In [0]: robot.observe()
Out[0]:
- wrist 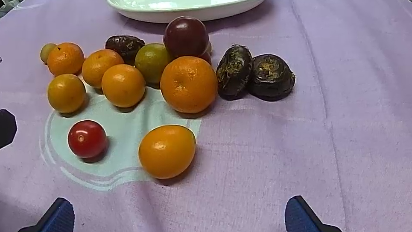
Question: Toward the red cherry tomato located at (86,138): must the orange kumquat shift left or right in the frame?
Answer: left

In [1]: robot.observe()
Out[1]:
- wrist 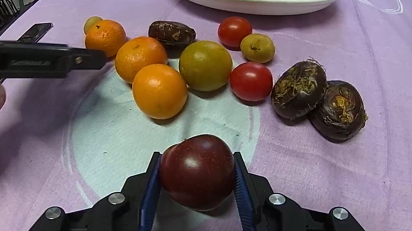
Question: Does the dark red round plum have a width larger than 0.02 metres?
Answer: yes

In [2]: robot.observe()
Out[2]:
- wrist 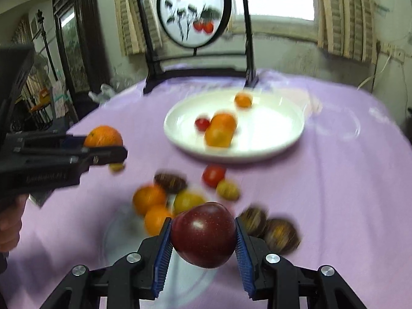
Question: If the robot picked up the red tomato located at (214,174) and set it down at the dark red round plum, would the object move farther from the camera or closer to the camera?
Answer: closer

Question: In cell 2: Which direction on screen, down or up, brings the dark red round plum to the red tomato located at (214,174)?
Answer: up

